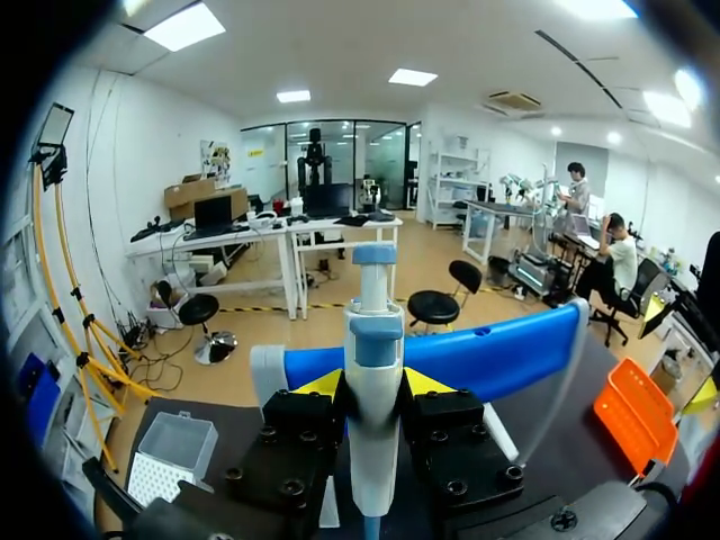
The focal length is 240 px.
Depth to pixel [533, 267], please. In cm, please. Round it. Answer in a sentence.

The z-distance from the camera to pixel [533, 267] is 213 centimetres.

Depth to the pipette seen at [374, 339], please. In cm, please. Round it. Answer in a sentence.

The z-distance from the camera to the pipette seen at [374, 339] is 9 centimetres.

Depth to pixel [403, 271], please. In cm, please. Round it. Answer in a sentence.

The z-distance from the camera to pixel [403, 271] is 268 centimetres.

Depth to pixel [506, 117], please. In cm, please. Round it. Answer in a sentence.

The z-distance from the camera to pixel [506, 117] is 341 centimetres.

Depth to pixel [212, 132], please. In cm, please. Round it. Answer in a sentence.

The z-distance from the camera to pixel [212, 132] is 286 centimetres.

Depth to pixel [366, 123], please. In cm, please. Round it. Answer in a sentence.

The z-distance from the camera to pixel [366, 123] is 473 centimetres.

